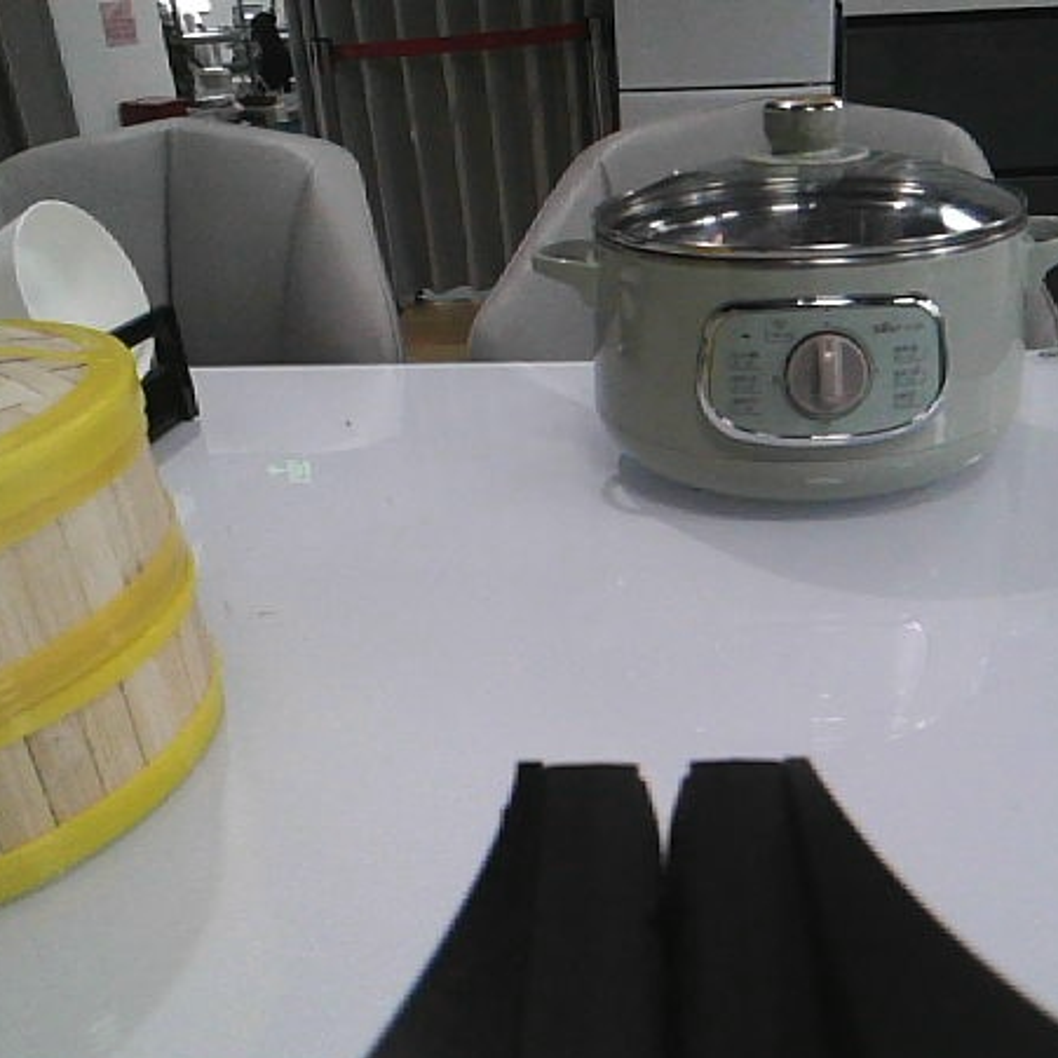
need width of the grey electric pot
Give it in cm. Answer in JSON.
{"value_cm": 25.5}

